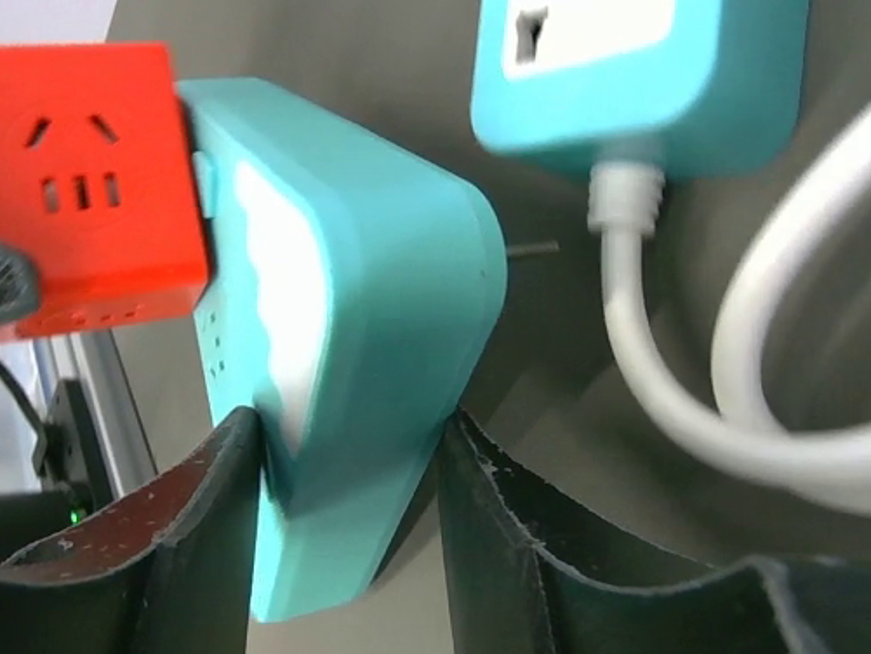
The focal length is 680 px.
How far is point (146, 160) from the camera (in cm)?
15.1
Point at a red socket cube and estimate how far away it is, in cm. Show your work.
Pixel: (53, 148)
Endpoints: (30, 47), (68, 332)
Span in the image = sqrt((68 - 30)**2 + (332 - 47)**2) = 288 px
Actual span ~ 6.3 cm
Depth = focal length * actual span / span in the image = 680 * 6.3 / 288 = 14.9 cm
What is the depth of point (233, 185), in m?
0.13
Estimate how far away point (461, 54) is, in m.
0.18
